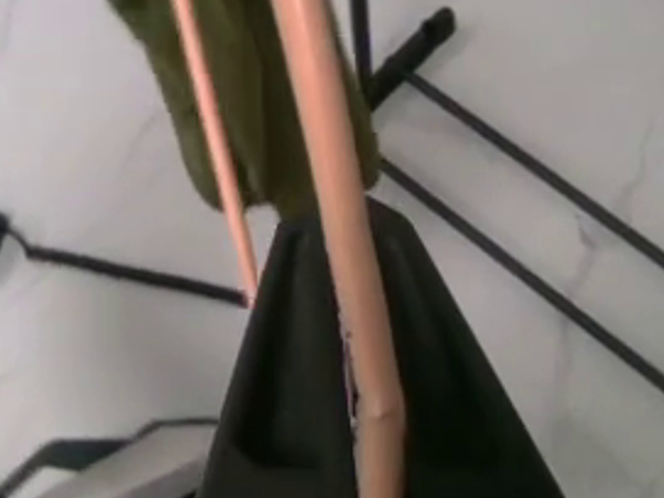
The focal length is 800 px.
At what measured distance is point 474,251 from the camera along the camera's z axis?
1176mm

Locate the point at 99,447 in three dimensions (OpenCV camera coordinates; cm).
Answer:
(-26.3, 22.2, 87.2)

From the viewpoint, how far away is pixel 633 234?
1161mm

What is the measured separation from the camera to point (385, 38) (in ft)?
4.309

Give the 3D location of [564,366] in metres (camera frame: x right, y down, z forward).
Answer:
(0.313, 0.159, 1.110)

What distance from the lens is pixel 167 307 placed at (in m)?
1.169

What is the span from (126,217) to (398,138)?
1.454 feet

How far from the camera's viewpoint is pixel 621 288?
1143 mm

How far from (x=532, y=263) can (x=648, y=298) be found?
16.0cm

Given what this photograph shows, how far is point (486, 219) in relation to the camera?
3.918 feet

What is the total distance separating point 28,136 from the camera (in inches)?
50.39

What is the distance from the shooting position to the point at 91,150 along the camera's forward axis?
126.8 cm

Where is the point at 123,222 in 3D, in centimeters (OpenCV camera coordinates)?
(-33.0, -4.3, 122.2)

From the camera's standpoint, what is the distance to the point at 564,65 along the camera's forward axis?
127.6 centimetres

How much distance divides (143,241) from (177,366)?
0.207 meters
